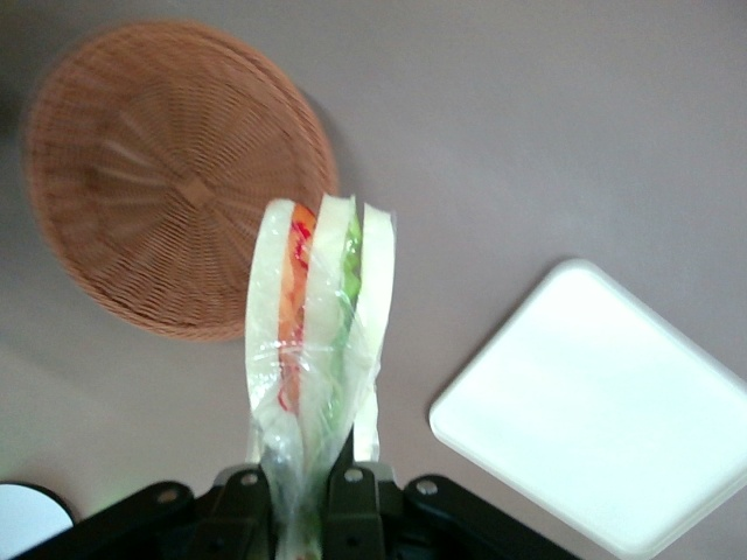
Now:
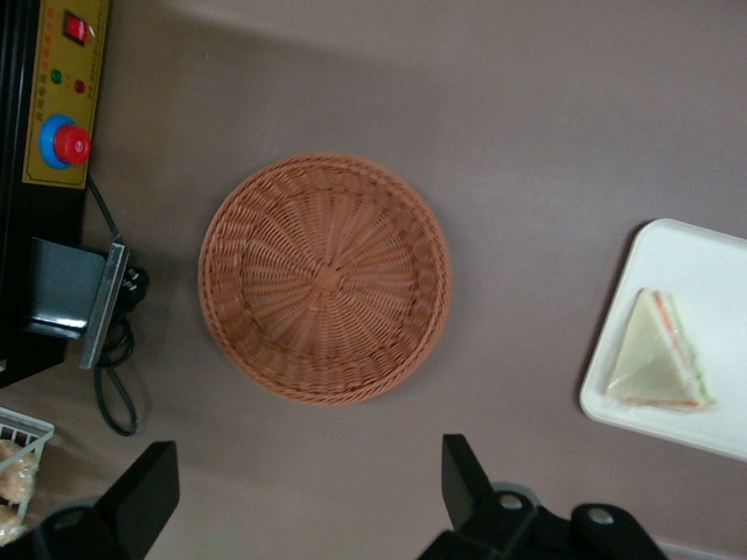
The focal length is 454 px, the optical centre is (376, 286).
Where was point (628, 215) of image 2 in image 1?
[556, 244]
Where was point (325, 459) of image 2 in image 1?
[146, 382]
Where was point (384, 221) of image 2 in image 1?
[283, 150]
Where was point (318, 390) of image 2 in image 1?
[148, 313]
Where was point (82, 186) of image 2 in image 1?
out of view
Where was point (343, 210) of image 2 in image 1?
[240, 118]
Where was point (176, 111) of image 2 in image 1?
out of view
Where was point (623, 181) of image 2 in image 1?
[565, 209]
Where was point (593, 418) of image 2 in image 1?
[436, 434]
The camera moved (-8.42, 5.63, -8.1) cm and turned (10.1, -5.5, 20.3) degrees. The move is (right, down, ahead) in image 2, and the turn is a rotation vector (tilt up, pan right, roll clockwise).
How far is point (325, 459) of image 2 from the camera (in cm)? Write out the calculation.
Same point in image 1: (146, 382)
Lens distortion: small
With the camera's turn undone = (146, 382) rotated by (-10.1, 5.5, -20.3) degrees = (246, 533)
Disparity in x = 246 - 325 = -79 px
Pixels from centre = 246 - 376 = -130 px
Depth = (focal length * move right - pixels from centre * move ahead) / disparity = (454 * (-8.42) - (-130) * (-8.1)) / (-79) = (-3822.68 - 1053) / (-79) = -4875.68 / (-79) = 61.7 cm
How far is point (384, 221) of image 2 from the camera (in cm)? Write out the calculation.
Same point in image 1: (283, 150)
Lens distortion: small
With the camera's turn undone = (283, 150) rotated by (-10.1, 5.5, -20.3) degrees = (303, 265)
Disparity in x = 303 - 384 = -81 px
Pixels from centre = 303 - 376 = -73 px
Depth = (focal length * move right - pixels from centre * move ahead) / disparity = (454 * (-8.42) - (-73) * (-8.1)) / (-81) = (-3822.68 - 591.3) / (-81) = -4413.98 / (-81) = 54.5 cm
